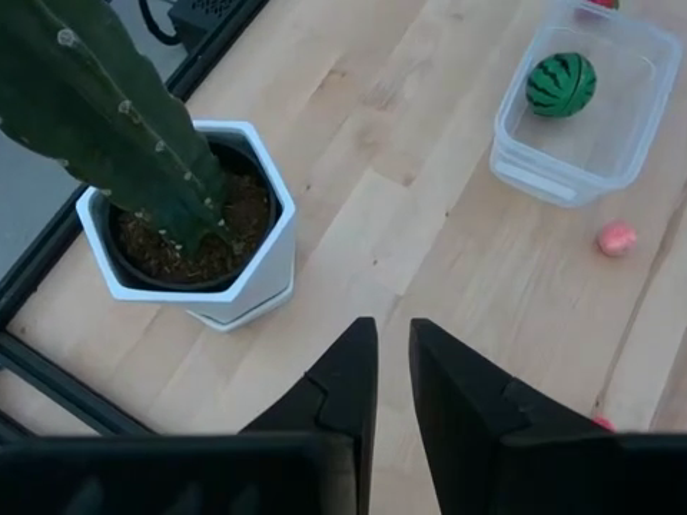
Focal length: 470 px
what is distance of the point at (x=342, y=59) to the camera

around 501 mm

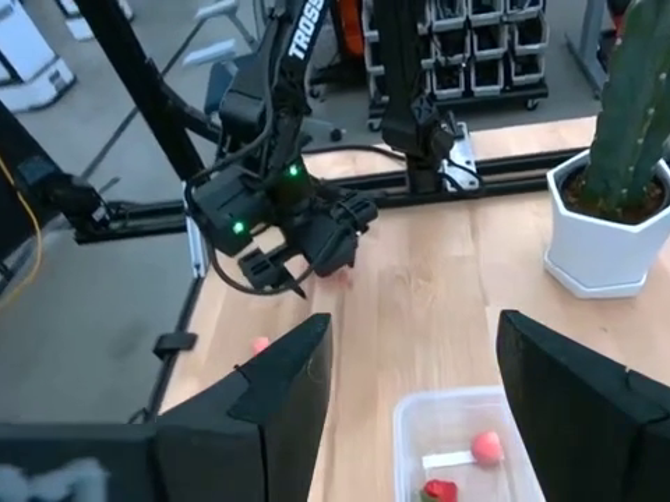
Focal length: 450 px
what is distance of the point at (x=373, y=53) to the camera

around 2335 mm

